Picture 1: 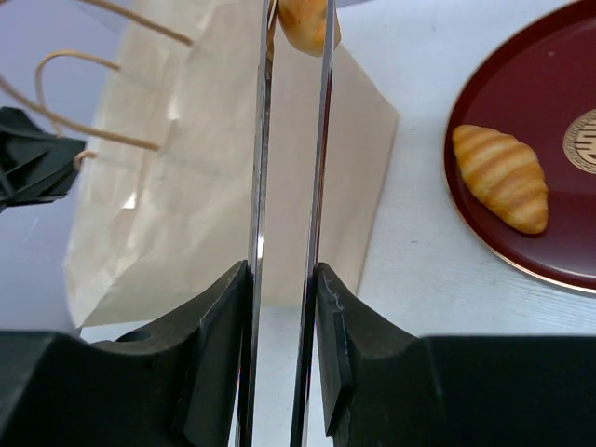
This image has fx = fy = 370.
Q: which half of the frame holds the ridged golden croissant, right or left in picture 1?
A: right
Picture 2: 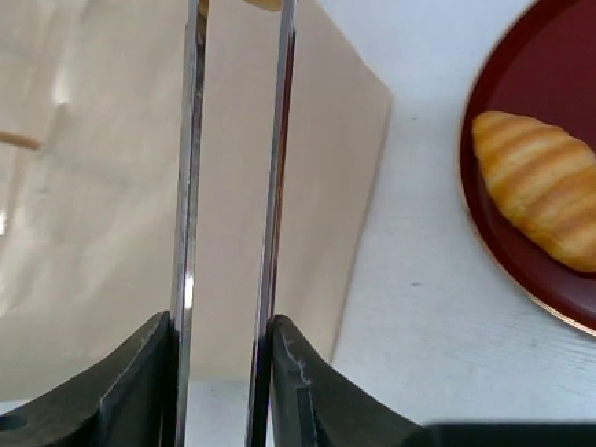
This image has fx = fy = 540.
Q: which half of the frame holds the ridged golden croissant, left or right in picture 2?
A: right
